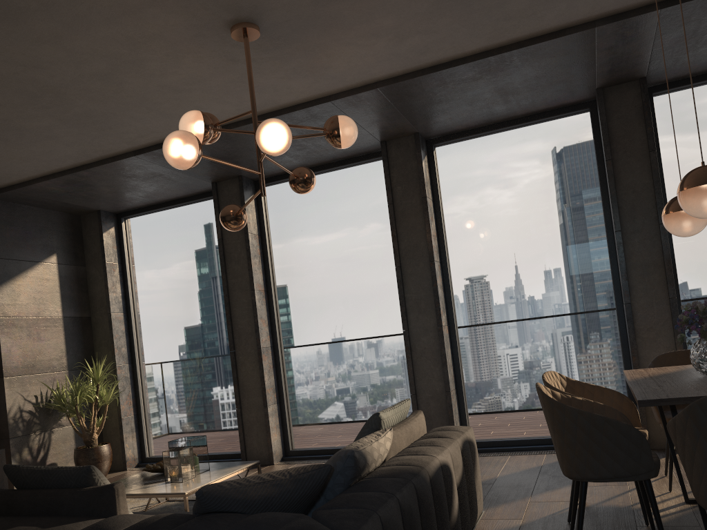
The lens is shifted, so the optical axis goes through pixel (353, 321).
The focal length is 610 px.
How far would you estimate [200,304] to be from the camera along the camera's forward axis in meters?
6.89

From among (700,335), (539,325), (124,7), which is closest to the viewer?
(700,335)

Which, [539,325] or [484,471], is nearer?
[484,471]

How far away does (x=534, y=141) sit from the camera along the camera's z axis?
554 centimetres

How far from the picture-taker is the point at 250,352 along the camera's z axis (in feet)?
20.8

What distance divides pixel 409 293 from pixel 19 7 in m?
3.67

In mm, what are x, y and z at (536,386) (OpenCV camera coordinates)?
(884, 318, 2940)

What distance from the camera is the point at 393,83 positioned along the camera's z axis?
4.50 meters

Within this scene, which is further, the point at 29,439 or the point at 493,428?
the point at 29,439

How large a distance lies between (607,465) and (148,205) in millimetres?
5968

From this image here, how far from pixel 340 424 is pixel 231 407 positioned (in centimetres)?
131

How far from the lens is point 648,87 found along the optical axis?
5.15m

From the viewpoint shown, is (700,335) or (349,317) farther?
(349,317)

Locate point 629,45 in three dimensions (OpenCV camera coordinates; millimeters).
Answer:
(1955, -1950, 4322)

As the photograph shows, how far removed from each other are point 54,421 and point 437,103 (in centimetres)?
504

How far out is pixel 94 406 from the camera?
664cm

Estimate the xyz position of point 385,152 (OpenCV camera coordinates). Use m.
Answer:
(0.30, -1.59, 5.75)

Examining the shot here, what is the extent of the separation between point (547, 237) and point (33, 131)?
4363mm

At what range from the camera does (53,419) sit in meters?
6.49

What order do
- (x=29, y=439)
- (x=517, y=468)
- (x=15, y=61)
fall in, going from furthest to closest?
(x=29, y=439)
(x=517, y=468)
(x=15, y=61)

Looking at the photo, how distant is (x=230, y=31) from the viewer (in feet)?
11.8

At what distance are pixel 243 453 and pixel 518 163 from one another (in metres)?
3.95

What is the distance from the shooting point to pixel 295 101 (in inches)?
186
